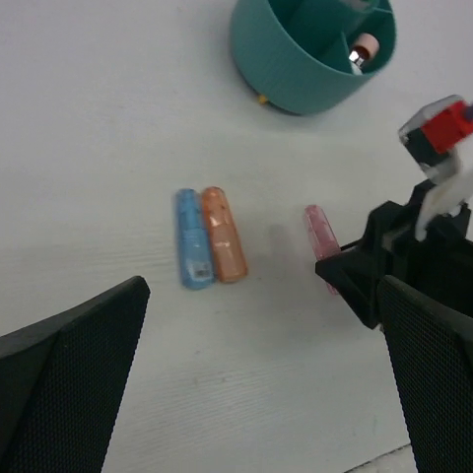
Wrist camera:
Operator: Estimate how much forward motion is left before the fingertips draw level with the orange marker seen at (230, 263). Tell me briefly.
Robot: Roughly 124mm.
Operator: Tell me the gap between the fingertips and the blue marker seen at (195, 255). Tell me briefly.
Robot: The blue marker seen at (195, 255) is 180mm away.
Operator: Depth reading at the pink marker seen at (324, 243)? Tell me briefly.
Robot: The depth is 358mm.
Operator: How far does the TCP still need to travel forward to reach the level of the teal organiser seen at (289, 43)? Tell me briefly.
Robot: About 242mm, forward only.
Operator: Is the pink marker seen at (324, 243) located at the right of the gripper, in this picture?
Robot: yes
